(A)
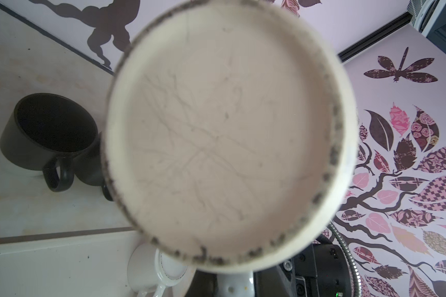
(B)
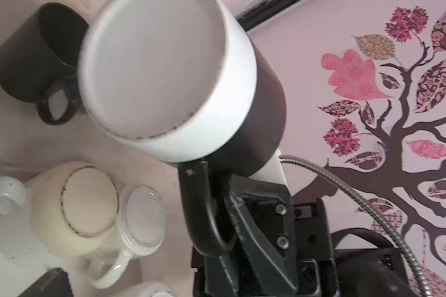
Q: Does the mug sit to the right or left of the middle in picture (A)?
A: left
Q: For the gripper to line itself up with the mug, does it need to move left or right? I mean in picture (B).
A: left
